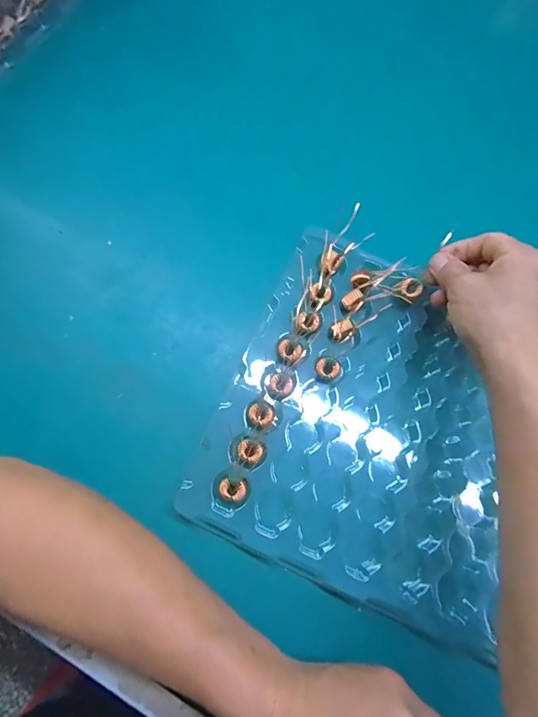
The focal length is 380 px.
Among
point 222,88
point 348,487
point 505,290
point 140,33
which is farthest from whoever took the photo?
point 222,88

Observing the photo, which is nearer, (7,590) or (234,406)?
(7,590)

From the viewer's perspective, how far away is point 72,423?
331 millimetres

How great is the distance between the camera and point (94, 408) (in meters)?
0.335

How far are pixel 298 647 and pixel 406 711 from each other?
3.91 inches

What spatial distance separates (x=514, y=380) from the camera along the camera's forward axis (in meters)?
0.249

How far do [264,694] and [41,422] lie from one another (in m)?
0.266

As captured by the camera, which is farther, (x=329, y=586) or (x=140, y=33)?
(x=140, y=33)

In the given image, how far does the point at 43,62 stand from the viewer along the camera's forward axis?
0.455 metres

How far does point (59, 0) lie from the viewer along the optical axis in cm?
46.5

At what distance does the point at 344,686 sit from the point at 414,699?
0.043 m

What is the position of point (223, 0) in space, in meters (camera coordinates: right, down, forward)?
(-0.068, -0.533, 0.569)

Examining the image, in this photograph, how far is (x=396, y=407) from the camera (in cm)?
34.7

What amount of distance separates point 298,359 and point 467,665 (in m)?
0.257

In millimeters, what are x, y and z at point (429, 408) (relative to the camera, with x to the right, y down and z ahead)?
(143, 44, 341)

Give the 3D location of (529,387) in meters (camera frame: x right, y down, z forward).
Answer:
(0.165, 0.019, 0.241)

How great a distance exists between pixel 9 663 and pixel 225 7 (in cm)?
133.7

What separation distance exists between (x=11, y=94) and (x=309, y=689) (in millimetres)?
633

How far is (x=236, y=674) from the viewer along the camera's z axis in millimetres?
235

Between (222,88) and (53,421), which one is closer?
(53,421)

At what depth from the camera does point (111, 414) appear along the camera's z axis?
333 mm

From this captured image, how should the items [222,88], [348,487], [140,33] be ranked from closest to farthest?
1. [348,487]
2. [140,33]
3. [222,88]

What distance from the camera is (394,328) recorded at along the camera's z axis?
0.363 metres
